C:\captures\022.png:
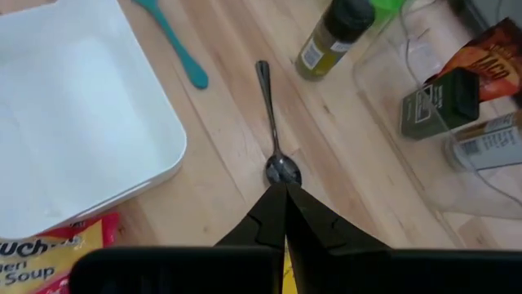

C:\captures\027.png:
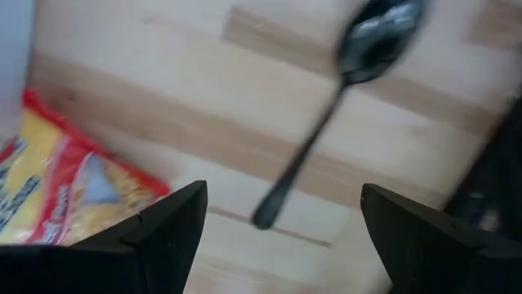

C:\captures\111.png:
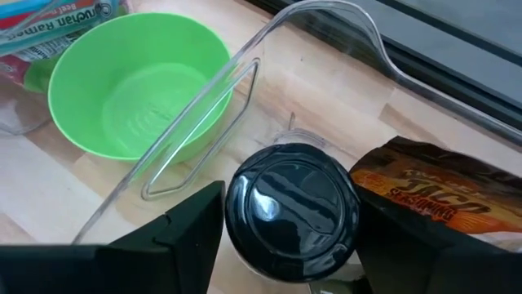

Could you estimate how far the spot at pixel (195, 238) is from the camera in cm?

7.1 cm

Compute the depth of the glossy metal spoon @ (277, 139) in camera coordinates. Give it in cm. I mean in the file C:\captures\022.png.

31.1 cm

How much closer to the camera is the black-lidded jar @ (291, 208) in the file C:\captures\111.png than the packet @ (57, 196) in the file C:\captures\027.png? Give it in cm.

9.5 cm

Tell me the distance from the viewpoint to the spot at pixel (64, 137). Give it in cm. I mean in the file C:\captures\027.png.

17.9 cm

